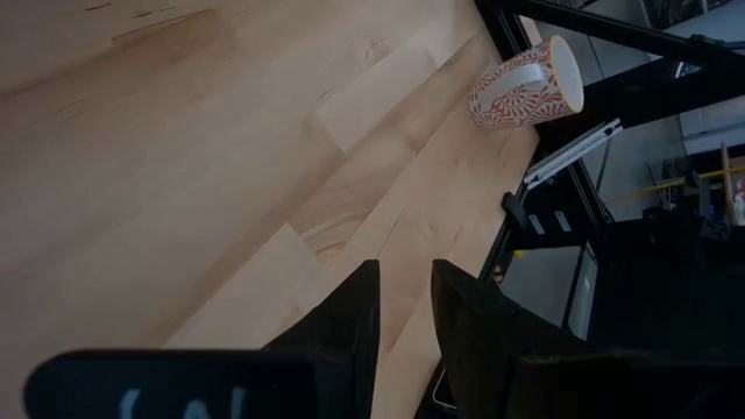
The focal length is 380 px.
Give your best guess for how wide the patterned mug located at (529, 92) is. Roughly is fine.
The patterned mug located at (529, 92): about 76 millimetres.
What depth would a depth sensor at the camera report for the patterned mug located at (529, 92)? Roughly is fine.
It's about 394 millimetres away.
